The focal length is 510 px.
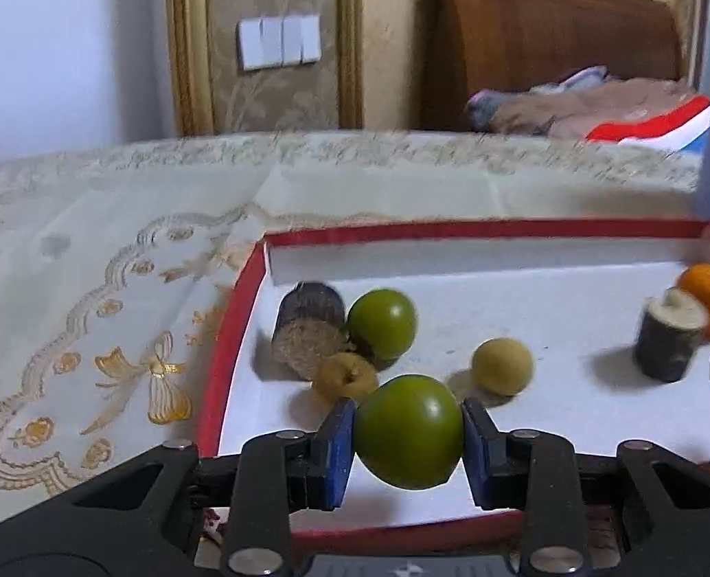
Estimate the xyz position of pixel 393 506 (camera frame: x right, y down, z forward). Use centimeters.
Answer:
(1.3, 8.1, 17.9)

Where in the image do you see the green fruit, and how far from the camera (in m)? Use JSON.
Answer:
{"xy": [409, 431], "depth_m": 0.131}

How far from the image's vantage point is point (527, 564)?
0.06 meters

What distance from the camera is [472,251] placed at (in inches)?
12.18

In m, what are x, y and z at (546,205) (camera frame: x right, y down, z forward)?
(0.164, -0.072, 0.418)

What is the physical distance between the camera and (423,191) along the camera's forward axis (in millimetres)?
441

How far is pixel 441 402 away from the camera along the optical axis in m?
0.14

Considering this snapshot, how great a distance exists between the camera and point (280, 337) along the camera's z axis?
0.23 m

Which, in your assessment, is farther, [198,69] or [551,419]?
[198,69]

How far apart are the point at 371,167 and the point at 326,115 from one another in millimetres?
589

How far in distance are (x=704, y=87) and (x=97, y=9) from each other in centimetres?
367.2

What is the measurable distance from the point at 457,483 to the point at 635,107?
54.38 inches

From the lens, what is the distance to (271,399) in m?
0.23

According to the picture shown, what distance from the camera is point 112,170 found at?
0.53 m

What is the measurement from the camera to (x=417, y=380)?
0.462 ft

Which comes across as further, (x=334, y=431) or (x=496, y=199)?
(x=496, y=199)

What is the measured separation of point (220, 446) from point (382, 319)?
9.6cm

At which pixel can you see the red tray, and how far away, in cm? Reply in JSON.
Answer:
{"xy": [220, 373], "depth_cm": 20.5}
